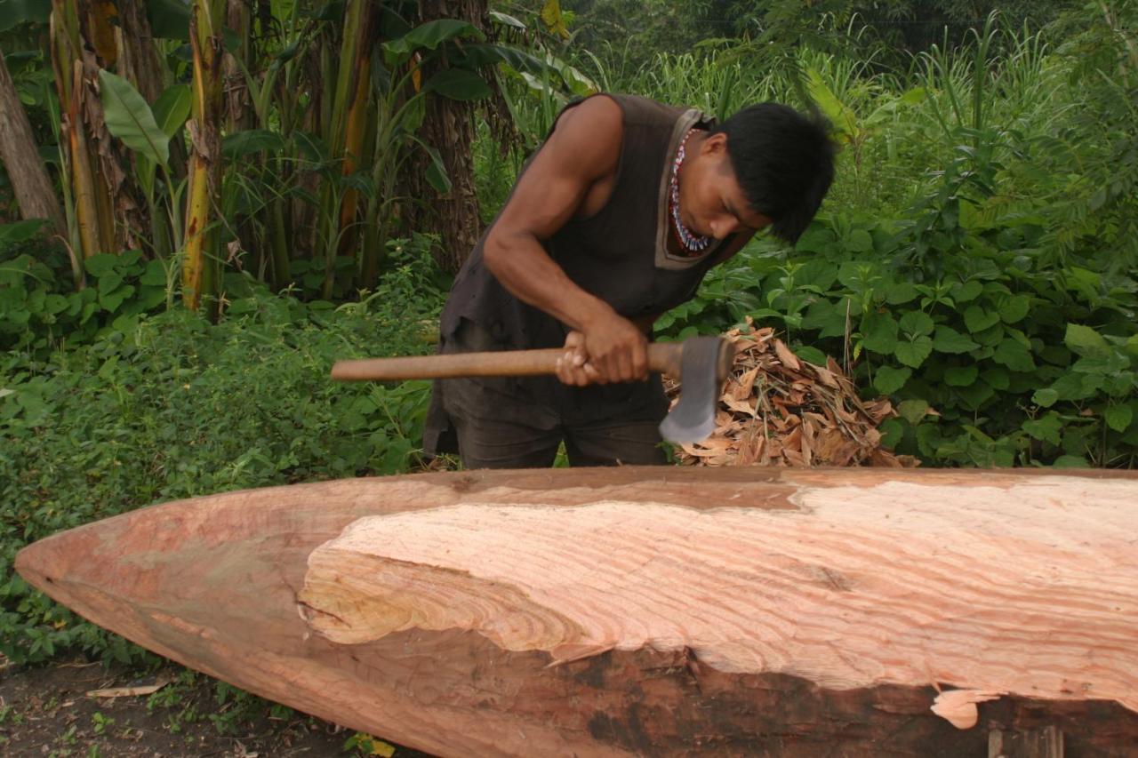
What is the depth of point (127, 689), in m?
2.654
